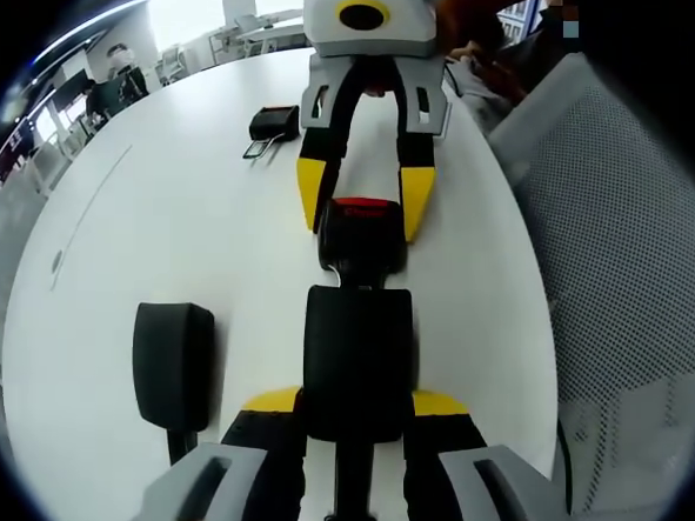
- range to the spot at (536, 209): 18.8 centimetres.
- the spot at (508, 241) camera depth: 16.4 centimetres.
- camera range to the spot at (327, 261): 14.1 centimetres.
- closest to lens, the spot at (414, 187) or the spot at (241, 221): The spot at (414, 187).
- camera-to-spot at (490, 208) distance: 17.9 centimetres.
